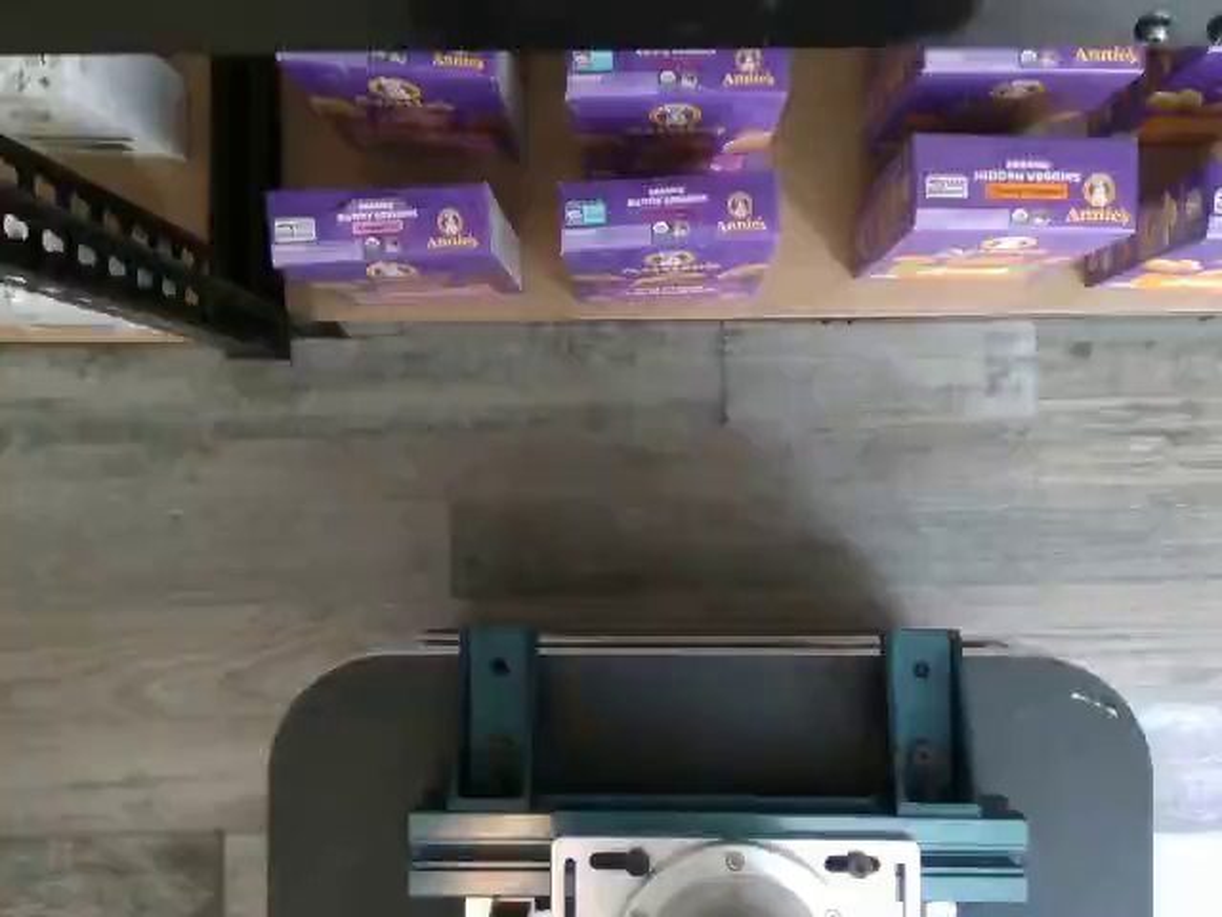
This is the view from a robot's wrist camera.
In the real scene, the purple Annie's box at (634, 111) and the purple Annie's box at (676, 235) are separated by 8.9 cm, point to point.
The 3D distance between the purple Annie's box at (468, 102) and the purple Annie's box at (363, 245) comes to 13.4 cm.
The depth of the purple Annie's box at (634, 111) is 74.0 cm.
